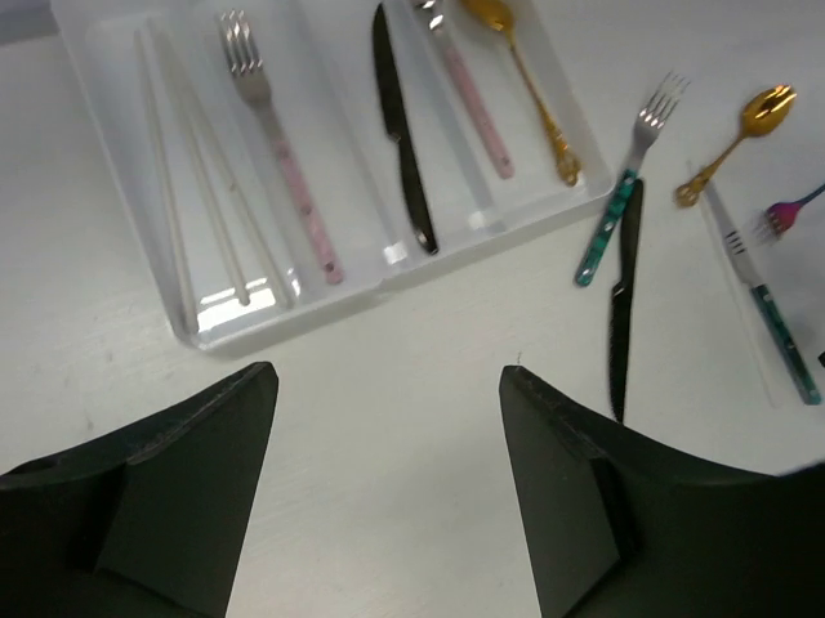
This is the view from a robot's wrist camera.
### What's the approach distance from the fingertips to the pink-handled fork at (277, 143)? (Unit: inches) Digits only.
10.2

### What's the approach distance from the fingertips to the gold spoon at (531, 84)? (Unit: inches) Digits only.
13.3

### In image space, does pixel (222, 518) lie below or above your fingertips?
below

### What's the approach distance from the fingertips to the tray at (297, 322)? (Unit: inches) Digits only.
5.6

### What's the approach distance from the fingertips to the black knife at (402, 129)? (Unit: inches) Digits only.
11.3

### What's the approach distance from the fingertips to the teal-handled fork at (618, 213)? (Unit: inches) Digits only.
10.1

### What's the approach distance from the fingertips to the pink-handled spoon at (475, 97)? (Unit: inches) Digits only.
12.6

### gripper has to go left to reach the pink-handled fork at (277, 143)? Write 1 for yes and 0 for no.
1

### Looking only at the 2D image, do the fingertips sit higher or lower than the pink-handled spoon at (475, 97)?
lower

